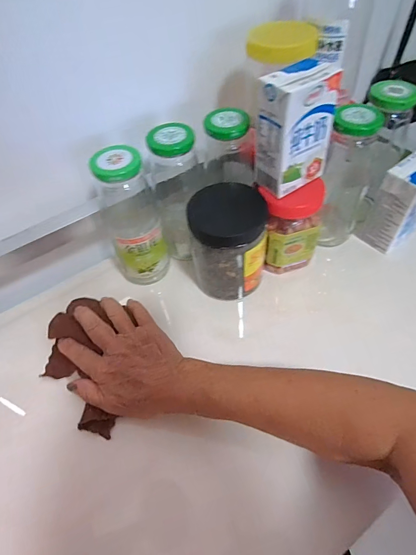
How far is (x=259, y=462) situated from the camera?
32.1 cm

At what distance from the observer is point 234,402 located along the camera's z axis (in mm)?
288

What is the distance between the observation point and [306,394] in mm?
266

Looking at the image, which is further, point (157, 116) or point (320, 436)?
point (157, 116)

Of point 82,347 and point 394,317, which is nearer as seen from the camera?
point 82,347

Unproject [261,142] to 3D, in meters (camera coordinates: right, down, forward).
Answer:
(0.052, -0.131, 0.342)

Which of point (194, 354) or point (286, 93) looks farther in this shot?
point (194, 354)

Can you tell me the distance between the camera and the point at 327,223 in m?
0.48

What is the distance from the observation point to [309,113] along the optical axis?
319 mm

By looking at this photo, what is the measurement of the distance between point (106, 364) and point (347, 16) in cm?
41.5

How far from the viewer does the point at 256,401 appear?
0.28m

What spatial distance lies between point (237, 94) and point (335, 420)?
1.109 ft

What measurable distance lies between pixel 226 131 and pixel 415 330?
0.36 metres

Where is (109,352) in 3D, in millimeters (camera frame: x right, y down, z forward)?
(-99, 75, 353)

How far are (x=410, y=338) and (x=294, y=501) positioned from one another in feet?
0.97

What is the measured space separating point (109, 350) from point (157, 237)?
5.20 inches

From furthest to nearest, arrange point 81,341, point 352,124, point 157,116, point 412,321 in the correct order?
1. point 412,321
2. point 157,116
3. point 81,341
4. point 352,124

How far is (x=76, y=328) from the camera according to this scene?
384 millimetres

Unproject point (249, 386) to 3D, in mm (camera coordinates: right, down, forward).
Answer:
(33, 88, 285)

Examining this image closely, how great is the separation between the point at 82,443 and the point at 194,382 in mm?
130

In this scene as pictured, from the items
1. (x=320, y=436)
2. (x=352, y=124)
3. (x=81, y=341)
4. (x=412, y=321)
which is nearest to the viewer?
(x=320, y=436)

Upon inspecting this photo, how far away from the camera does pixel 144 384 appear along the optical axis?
31.7cm

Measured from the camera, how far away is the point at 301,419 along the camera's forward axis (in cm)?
26.4
